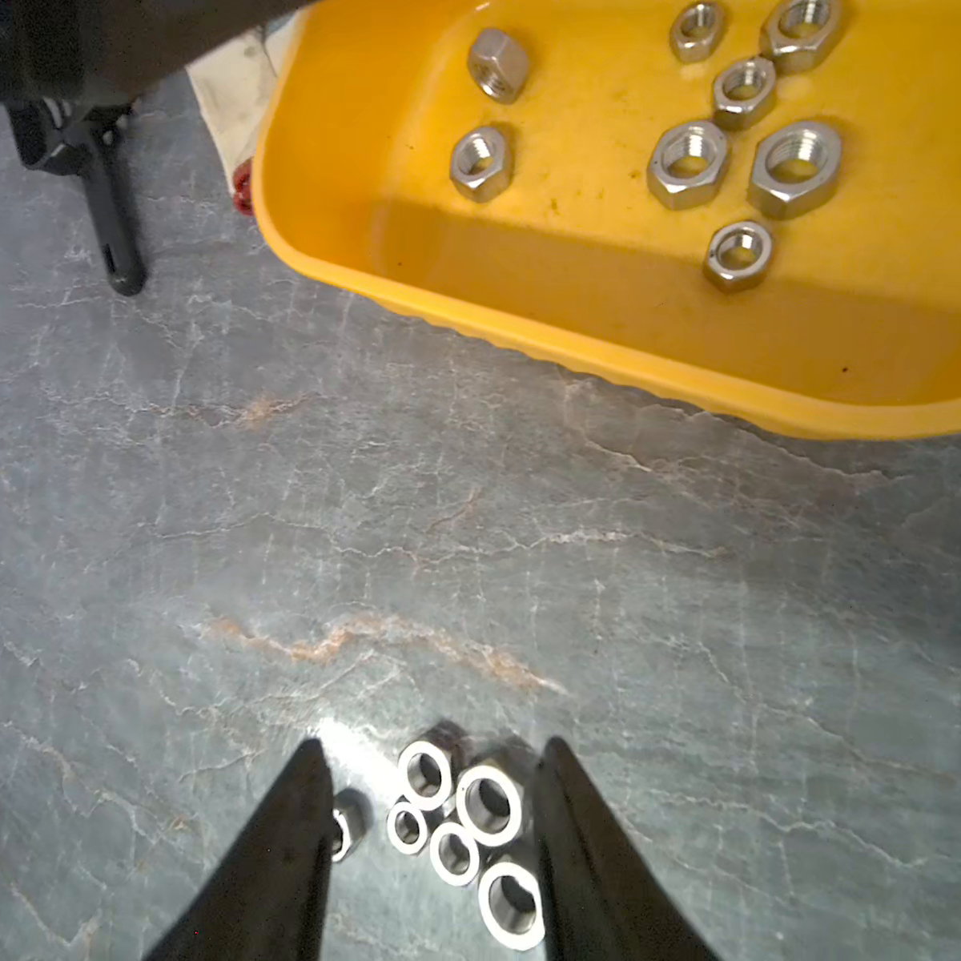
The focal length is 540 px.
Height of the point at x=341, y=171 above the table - 2.8cm
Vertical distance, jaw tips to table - 10.8cm
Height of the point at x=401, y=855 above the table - 0.0cm
